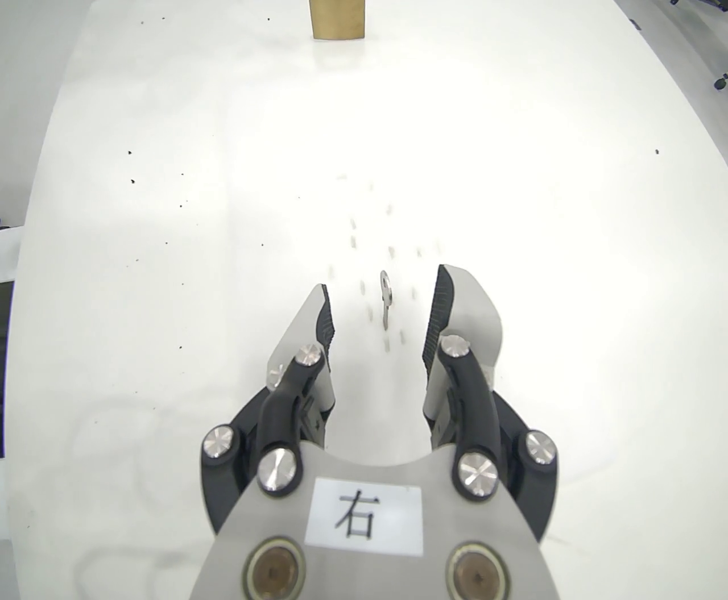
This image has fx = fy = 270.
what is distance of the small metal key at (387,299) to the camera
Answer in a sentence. In this image, the depth of the small metal key at (387,299) is roughly 0.166 m.
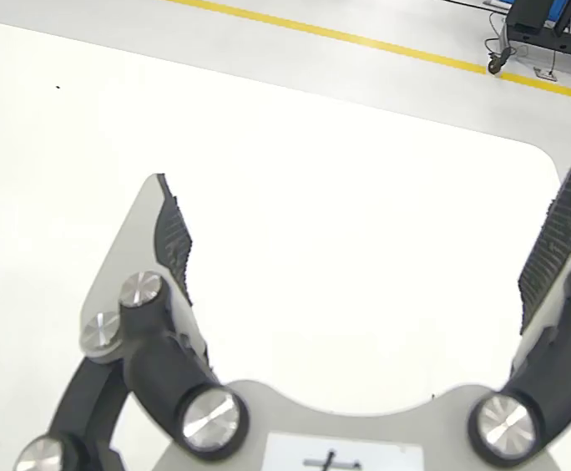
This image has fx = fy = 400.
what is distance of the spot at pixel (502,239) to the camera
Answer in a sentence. In this image, the depth of the spot at pixel (502,239) is roughly 0.375 m.
